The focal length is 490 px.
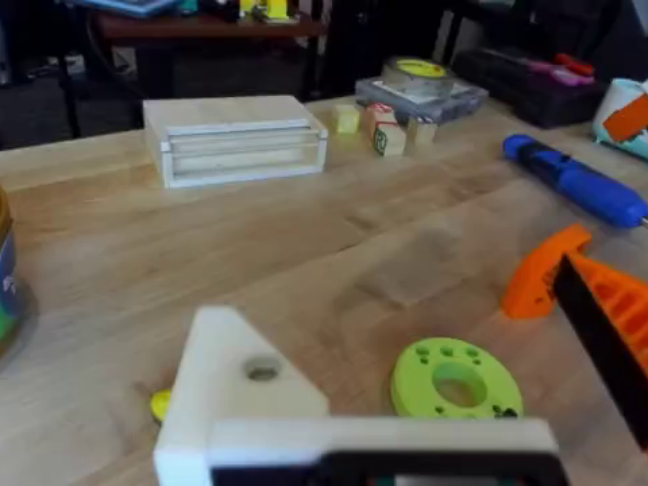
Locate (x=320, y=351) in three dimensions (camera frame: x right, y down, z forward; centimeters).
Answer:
(-0.2, 8.1, 36.7)

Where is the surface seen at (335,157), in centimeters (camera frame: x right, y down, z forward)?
(1.5, -10.9, 62.7)

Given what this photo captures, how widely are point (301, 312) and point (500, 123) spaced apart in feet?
1.838

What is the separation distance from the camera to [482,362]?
353 millimetres

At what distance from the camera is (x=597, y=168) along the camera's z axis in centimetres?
70.9

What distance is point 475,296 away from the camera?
1.448 feet

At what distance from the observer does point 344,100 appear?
2.582 ft

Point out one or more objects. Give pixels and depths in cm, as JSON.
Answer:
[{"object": "bright blue pen-shaped power screwdriver", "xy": [575, 180], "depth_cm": 59.3}]

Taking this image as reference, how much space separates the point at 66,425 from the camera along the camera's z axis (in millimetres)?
295

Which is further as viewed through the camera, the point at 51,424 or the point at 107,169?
the point at 107,169

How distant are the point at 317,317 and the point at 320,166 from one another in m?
0.240

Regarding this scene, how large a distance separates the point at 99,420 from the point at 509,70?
2.661 feet

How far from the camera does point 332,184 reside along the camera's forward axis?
1.865 feet

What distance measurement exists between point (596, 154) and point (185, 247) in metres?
0.633

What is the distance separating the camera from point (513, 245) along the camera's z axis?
1.696ft

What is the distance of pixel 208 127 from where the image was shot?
20.96 inches

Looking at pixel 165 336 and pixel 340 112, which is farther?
pixel 340 112

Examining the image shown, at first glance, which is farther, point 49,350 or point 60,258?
point 60,258
